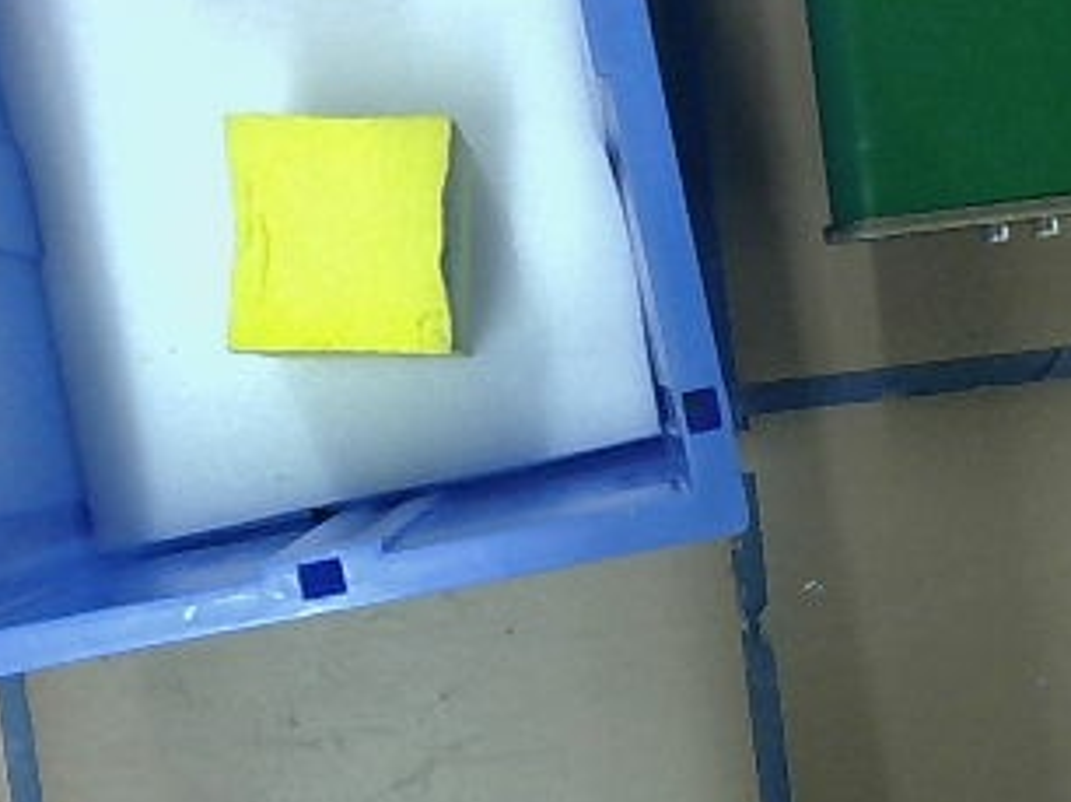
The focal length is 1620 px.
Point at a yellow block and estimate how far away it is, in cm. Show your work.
Position in the image: (341, 194)
Edge pixels: (341, 120), (341, 351)
Size in the image = 351 - 120 = 231 px
Actual size ≈ 6.2 cm
Depth = focal length * actual size / size in the image = 1620 * 6.2 / 231 = 43.5 cm
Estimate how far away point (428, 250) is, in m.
0.439
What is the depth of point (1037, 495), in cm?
51.7
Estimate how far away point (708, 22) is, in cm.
50.7
